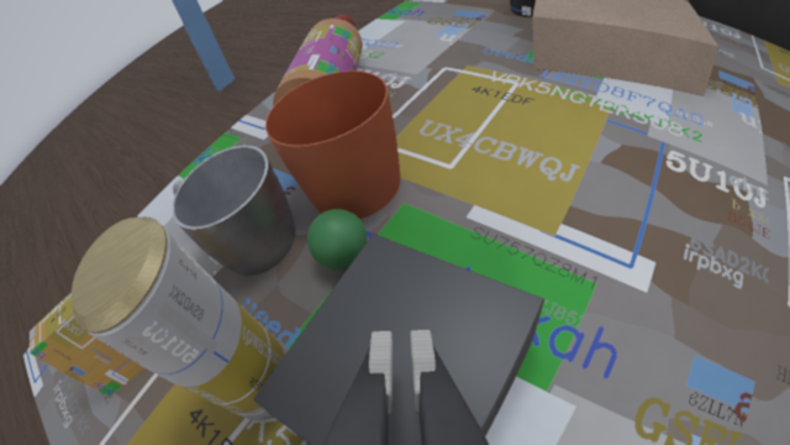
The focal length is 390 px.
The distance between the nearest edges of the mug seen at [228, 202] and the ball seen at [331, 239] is 2.2 centimeters.
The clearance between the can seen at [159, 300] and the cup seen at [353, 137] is 9.6 centimeters.
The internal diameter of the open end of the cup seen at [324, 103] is 8.5 centimeters.
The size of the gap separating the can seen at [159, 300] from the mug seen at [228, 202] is 5.0 centimeters.
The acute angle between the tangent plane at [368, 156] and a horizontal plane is 86°.
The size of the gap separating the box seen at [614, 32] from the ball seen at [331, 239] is 26.0 centimeters.
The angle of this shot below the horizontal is 49°.
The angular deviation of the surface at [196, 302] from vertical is 0°.
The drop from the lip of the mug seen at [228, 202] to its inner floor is 6.3 centimeters.
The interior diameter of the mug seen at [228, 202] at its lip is 7.4 centimeters.
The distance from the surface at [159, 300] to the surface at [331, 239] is 12.7 centimeters.
